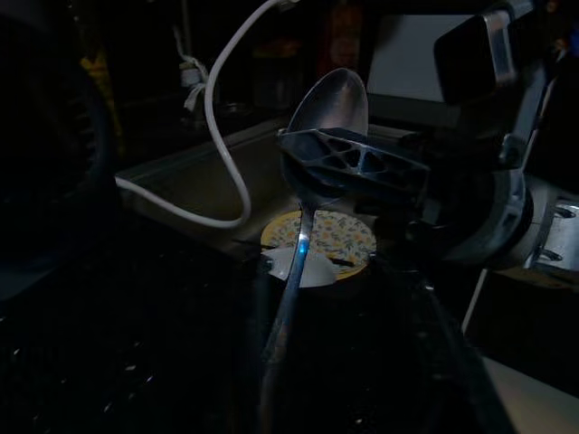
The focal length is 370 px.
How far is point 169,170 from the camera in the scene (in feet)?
1.814

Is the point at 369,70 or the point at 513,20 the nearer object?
the point at 513,20

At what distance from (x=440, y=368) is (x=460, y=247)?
0.460ft

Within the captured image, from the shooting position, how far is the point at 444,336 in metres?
0.073

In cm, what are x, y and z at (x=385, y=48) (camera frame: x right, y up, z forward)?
(22.5, 40.3, 89.1)

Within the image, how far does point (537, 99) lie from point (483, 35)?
0.133 ft

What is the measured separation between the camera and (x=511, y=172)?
0.176m

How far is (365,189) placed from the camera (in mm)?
181

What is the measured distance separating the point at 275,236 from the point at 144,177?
0.272 meters

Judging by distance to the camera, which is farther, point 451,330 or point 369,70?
point 369,70

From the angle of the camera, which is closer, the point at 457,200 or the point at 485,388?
the point at 485,388

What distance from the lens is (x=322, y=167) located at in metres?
0.173

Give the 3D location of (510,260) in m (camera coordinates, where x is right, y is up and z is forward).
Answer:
(0.121, -0.026, 0.204)

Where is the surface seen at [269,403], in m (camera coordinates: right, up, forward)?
(-0.004, -0.035, 0.067)

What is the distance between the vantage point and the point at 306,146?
0.563 ft

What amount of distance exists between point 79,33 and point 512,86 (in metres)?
0.478

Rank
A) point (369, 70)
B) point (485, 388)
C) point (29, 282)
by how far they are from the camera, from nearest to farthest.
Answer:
point (485, 388) < point (29, 282) < point (369, 70)

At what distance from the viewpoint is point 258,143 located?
0.722 metres

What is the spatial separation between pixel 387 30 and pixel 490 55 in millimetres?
807

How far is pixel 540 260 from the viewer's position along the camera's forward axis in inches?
8.04

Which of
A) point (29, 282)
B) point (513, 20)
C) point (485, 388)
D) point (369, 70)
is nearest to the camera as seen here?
point (485, 388)

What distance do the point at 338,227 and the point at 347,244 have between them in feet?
0.172

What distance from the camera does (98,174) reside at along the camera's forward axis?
0.299 metres
